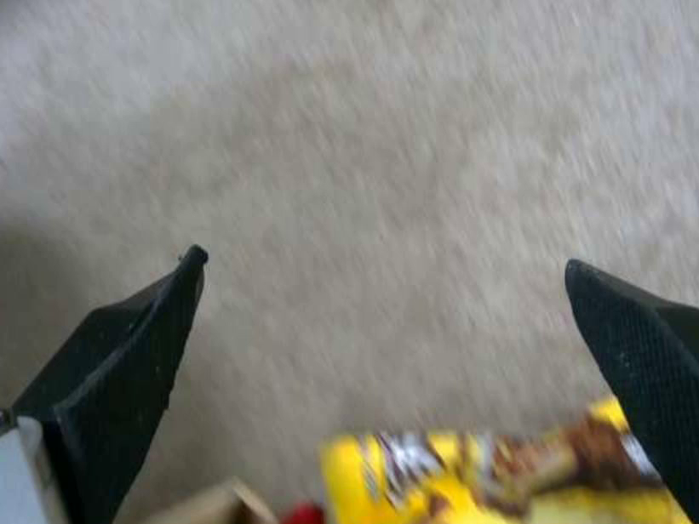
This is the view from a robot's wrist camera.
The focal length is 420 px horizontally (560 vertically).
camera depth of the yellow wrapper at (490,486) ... 15.8 centimetres
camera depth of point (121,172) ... 32.1 centimetres
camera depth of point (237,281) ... 27.6 centimetres
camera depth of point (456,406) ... 23.2 centimetres
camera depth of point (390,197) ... 28.6 centimetres
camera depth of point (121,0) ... 38.7 centimetres
